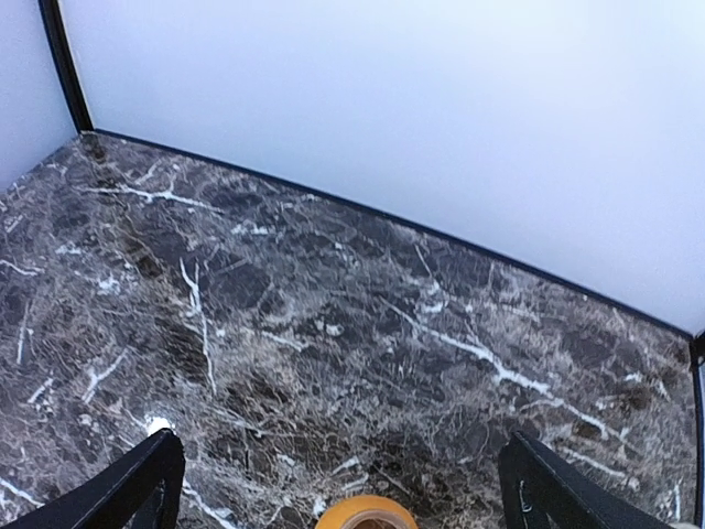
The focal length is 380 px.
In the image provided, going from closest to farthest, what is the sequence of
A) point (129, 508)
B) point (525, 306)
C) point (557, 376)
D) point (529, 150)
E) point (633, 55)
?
point (129, 508), point (633, 55), point (557, 376), point (529, 150), point (525, 306)

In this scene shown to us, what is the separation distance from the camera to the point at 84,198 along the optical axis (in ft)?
1.55

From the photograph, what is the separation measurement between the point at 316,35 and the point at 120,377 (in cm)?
40.7

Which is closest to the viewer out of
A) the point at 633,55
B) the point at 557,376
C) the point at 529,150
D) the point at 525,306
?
the point at 633,55

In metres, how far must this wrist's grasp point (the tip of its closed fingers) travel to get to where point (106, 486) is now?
0.06

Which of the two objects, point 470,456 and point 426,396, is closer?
point 470,456

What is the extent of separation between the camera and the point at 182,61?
45.4 centimetres

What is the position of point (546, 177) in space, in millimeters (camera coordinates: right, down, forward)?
(224, -96, 365)

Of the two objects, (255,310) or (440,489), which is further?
(255,310)

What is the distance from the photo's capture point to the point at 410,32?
0.32 meters

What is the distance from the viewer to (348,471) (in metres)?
0.27

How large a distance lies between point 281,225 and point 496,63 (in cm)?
30.1

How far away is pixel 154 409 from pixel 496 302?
1.179 feet

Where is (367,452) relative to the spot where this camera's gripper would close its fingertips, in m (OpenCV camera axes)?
(0.020, 0.100, 0.189)

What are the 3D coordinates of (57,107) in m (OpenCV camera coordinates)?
(-0.581, -0.323, 0.573)

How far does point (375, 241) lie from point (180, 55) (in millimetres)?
383

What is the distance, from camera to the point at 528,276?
1.364 ft

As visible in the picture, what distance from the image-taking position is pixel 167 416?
0.29 meters

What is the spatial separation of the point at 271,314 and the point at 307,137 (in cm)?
23.8

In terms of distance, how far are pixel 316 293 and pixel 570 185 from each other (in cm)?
30.1

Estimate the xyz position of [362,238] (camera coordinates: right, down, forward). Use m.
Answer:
(0.024, -0.031, 0.440)

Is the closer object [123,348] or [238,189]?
[123,348]

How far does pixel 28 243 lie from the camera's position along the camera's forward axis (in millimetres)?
410

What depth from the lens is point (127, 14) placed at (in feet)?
1.39

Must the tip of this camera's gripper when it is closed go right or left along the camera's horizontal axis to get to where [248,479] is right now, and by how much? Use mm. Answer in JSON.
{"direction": "left", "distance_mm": 75}

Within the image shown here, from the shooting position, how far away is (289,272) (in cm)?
40.1

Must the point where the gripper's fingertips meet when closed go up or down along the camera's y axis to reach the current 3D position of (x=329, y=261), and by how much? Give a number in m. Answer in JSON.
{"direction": "up", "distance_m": 0.056}
